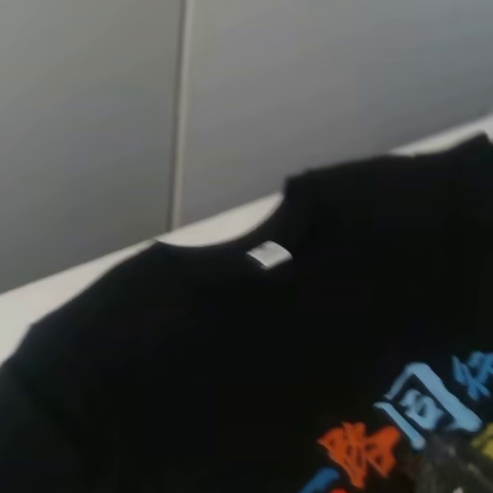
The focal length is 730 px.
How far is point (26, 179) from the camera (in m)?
0.645
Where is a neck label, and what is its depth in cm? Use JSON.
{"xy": [271, 253], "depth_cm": 56.9}
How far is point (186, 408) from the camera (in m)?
0.504
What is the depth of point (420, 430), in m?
0.487
